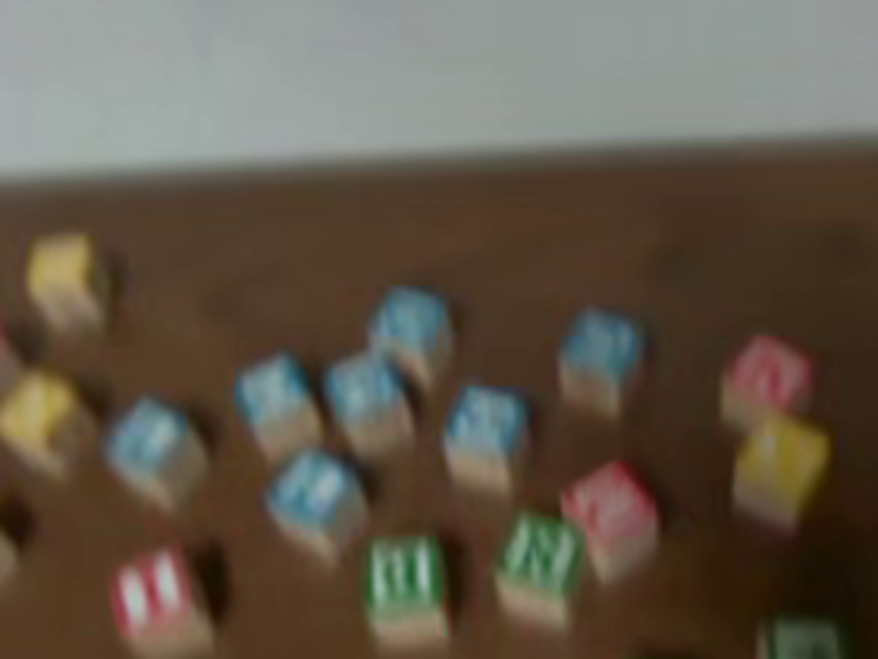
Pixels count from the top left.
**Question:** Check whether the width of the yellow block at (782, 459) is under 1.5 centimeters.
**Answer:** no

